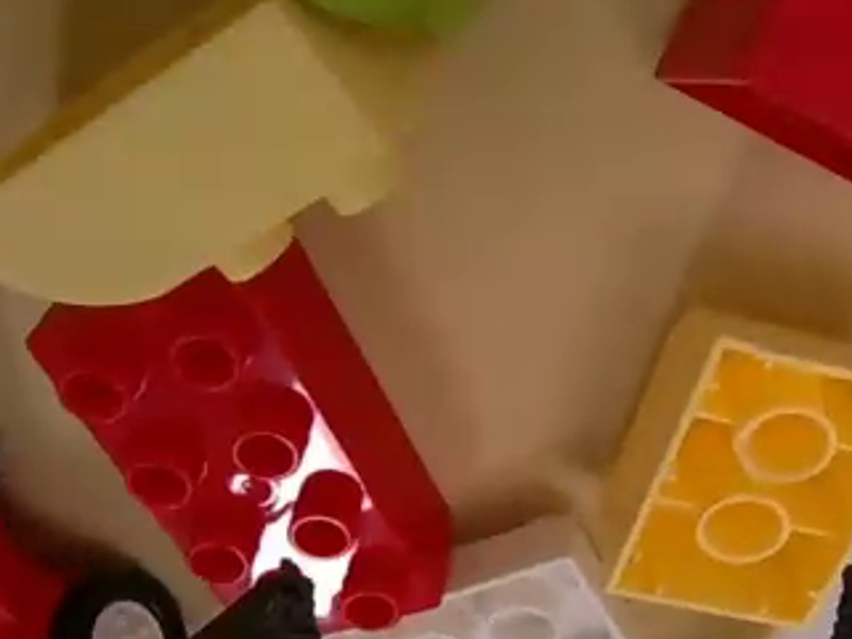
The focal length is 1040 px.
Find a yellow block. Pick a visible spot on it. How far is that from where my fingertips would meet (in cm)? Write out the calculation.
Where the fingertips would meet: pixel (580, 624), depth ≈ 9.5 cm
Yellow block: pixel (261, 112), depth ≈ 10.7 cm
Forward = object depth - fingertip depth = 10.7 - 9.5 = 1.2 cm
Right of the fingertips ≈ -3.3 cm
Down from the fingertips ≈ -4.9 cm
Distance = √(forward² + right² + down²) = √(1.2² + (-3.3)² + (-4.9)²) = 6.0 cm
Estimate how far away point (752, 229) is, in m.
0.149
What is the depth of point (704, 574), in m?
0.157
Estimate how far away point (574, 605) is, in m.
0.175
